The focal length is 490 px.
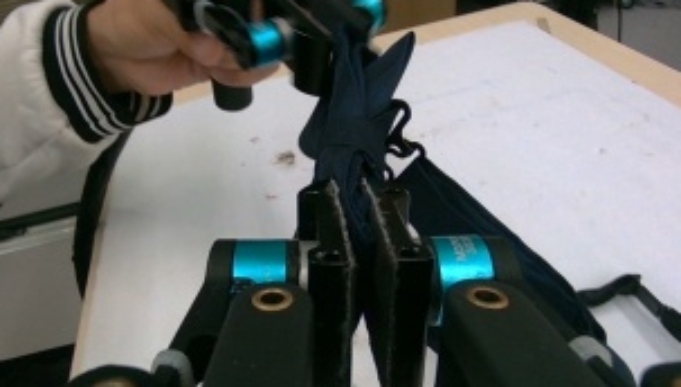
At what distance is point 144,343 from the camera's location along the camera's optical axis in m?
0.310

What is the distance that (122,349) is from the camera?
1.011 ft

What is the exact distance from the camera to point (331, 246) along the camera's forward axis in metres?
0.086

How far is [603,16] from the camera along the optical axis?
2189 mm

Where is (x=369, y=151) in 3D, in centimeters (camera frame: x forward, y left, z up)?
(15.1, -0.9, 1.3)

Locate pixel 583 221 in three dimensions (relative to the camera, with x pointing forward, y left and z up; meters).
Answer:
(0.353, -0.167, -0.020)

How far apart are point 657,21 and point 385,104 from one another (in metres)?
2.431

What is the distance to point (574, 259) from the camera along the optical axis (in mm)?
326

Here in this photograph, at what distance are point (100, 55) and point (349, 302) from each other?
28.7 centimetres

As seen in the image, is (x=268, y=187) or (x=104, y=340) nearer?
(x=104, y=340)

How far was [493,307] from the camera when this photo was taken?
0.069 m

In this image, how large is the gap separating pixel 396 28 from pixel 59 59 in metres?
1.883

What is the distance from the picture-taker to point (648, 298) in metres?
0.286

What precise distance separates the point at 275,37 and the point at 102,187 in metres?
0.345

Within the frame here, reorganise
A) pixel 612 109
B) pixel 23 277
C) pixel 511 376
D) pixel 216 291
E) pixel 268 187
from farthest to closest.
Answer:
pixel 23 277 > pixel 612 109 > pixel 268 187 > pixel 216 291 > pixel 511 376

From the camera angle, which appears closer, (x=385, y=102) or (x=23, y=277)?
(x=385, y=102)

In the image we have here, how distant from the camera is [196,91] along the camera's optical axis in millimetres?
601

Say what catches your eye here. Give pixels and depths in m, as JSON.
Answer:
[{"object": "loose black strap", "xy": [657, 307], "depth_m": 0.282}]
